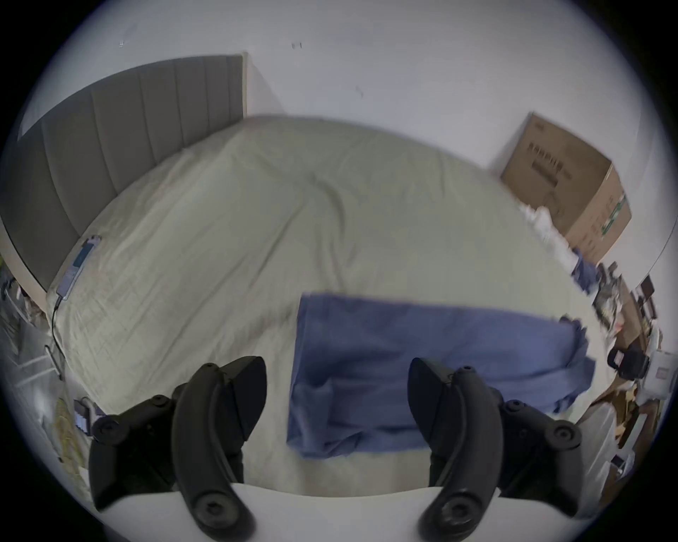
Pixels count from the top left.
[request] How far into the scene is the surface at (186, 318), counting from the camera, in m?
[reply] Roughly 0.171 metres
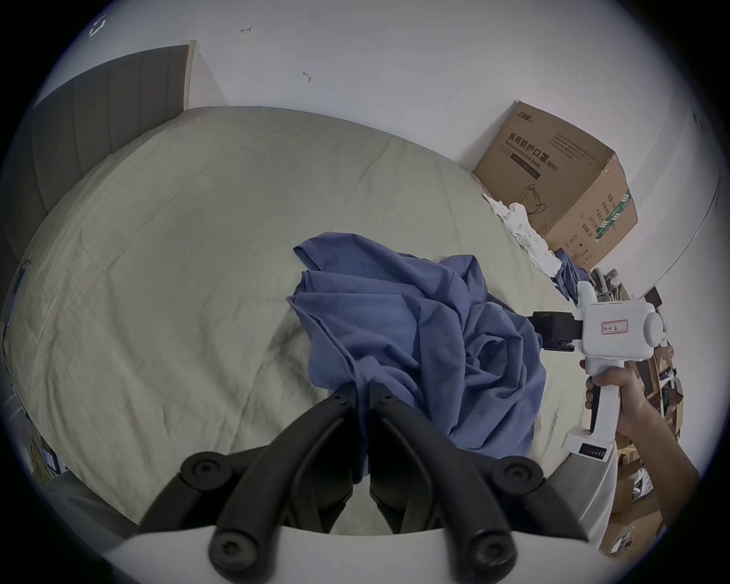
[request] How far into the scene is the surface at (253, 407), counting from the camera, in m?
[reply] Roughly 0.143 metres
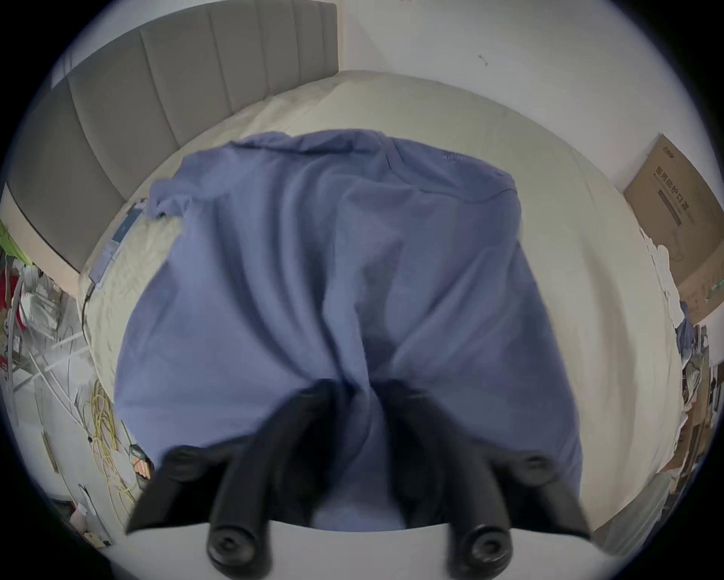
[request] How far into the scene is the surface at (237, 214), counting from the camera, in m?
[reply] Roughly 0.175 metres
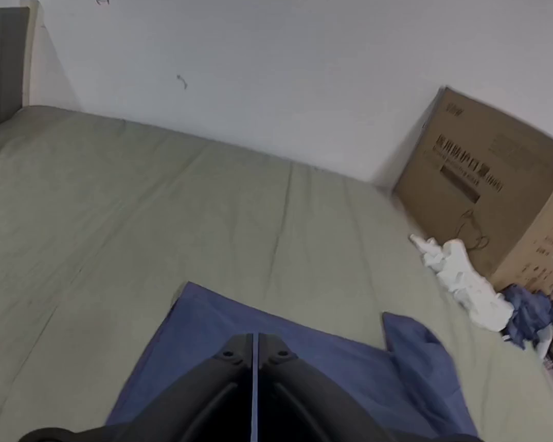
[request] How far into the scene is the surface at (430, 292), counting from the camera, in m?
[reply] Roughly 0.638 metres
